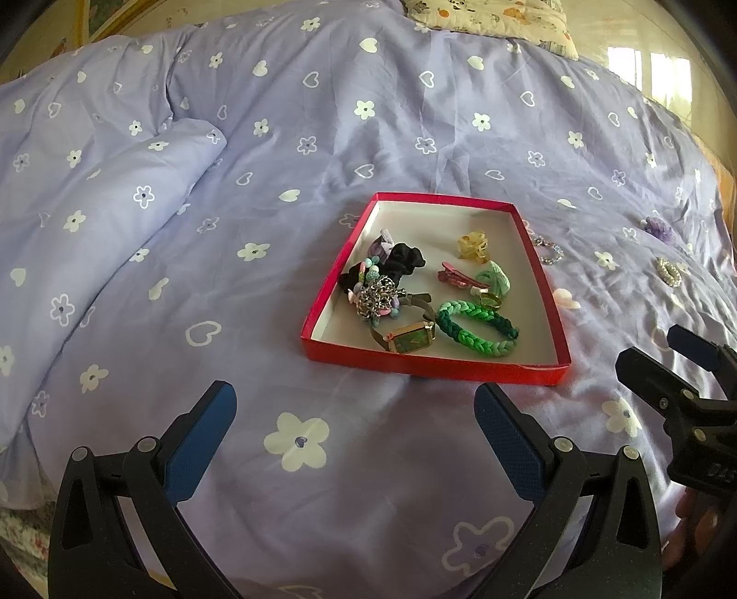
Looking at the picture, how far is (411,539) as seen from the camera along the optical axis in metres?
0.116

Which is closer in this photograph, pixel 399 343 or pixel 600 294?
pixel 399 343

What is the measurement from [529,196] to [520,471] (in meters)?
0.469

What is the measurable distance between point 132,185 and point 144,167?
0.052 m

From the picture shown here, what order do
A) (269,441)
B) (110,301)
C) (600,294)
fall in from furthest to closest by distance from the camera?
1. (110,301)
2. (600,294)
3. (269,441)

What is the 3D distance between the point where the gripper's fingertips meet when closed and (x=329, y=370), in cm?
9.0

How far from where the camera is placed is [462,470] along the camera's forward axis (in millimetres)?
143

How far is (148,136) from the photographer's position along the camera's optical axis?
0.507 metres

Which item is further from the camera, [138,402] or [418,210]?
[418,210]

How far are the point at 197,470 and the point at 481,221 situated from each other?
41.5 centimetres

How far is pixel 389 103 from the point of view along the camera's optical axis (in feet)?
1.517

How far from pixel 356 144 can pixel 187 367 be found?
1.583 feet

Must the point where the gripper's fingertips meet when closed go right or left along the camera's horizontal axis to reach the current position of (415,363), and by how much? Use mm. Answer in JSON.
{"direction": "right", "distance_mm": 43}

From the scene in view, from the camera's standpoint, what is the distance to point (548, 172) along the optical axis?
1.448ft

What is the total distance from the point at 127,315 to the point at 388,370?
32.3cm

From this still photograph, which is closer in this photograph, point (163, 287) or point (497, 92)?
point (163, 287)

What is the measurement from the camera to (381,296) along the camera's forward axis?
249mm

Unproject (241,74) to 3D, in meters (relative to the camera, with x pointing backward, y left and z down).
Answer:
(-0.450, 0.260, -0.520)

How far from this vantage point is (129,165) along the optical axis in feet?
1.158

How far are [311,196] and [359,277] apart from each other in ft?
0.817

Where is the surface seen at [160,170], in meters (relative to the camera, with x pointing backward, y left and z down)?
(-0.402, 0.369, -0.251)

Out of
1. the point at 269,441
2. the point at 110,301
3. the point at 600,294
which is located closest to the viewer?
the point at 269,441

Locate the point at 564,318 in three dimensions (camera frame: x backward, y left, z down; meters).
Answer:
(-0.217, -0.199, 0.014)

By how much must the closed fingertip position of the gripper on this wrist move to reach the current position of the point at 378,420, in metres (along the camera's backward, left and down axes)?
(-0.052, -0.016, 0.046)

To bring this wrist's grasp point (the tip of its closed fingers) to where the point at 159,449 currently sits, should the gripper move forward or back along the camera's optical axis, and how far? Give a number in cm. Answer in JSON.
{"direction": "back", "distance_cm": 7.1}

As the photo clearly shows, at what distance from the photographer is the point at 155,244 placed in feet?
1.317

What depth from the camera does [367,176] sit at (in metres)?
0.469
